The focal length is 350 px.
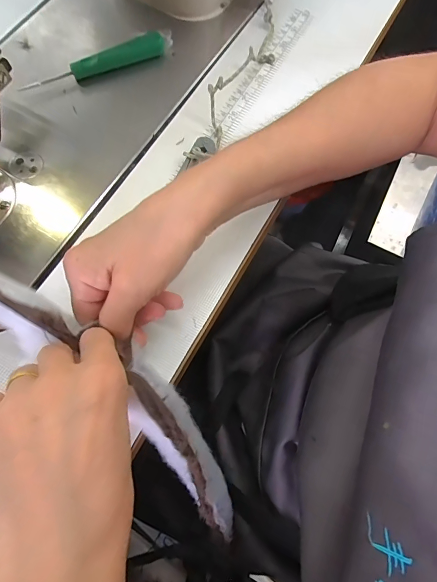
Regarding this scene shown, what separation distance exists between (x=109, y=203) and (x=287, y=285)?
23.2 centimetres

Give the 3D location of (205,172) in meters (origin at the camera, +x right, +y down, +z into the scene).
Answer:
(-0.007, -0.066, 0.197)

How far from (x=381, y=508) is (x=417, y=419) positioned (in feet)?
0.154

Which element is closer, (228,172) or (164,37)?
(228,172)

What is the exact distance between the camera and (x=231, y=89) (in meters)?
0.325

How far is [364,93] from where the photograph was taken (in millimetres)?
227

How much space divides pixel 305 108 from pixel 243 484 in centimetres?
32.7

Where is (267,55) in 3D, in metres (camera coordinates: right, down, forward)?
(0.048, -0.227, 0.339)

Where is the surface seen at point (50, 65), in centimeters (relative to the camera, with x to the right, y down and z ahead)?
(-16.4, -22.0, 34.4)

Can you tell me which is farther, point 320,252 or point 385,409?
point 320,252

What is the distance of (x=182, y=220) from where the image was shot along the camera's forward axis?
0.631 feet

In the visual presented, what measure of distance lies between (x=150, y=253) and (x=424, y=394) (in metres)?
0.159

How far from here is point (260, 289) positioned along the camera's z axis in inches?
16.71

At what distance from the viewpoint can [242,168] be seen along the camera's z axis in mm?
201

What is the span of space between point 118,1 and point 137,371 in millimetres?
380

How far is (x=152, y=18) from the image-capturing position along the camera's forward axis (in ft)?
1.133

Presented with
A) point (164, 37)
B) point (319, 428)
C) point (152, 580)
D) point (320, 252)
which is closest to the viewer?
point (319, 428)

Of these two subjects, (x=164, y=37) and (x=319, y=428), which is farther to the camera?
(x=164, y=37)

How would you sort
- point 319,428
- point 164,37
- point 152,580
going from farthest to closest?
point 164,37 → point 152,580 → point 319,428

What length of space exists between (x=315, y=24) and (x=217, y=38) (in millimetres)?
100

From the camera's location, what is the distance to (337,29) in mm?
362

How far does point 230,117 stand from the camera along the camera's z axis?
1.039 ft

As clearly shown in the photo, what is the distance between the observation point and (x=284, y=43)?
34.8cm
